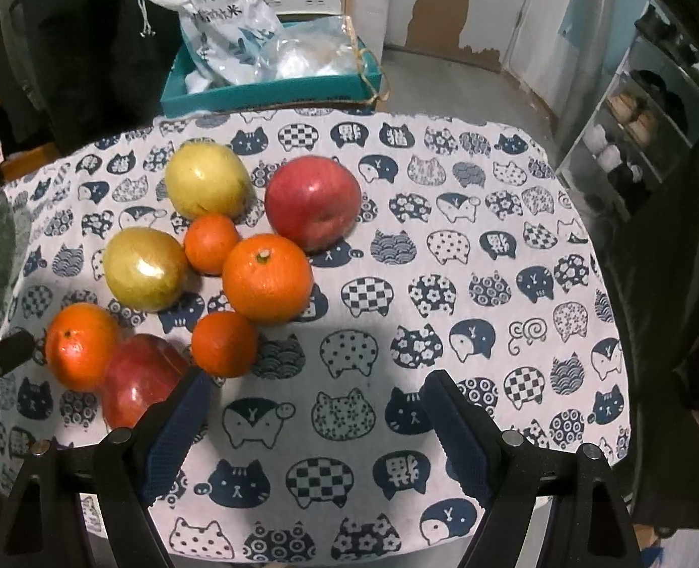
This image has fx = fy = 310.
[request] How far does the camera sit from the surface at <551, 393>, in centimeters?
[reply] 20.8 cm
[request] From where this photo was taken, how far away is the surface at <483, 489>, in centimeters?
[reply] 6.3 cm
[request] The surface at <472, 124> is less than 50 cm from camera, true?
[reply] Yes
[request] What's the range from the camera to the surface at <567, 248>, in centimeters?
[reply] 25.4 cm
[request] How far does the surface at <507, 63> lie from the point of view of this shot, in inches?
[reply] 49.2 in
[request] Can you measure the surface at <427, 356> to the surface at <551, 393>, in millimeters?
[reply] 118 mm
